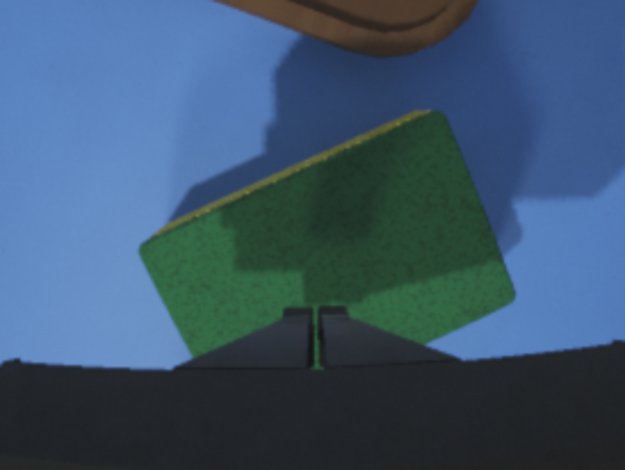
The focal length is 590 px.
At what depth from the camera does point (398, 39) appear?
193 mm

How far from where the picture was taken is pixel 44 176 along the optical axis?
21.5 centimetres

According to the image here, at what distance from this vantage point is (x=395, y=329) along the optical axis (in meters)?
0.191

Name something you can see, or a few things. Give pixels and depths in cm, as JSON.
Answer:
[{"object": "sponge", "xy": [338, 242], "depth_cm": 18.4}]

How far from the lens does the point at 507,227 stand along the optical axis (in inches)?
8.68

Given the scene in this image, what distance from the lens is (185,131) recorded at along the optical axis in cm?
21.2
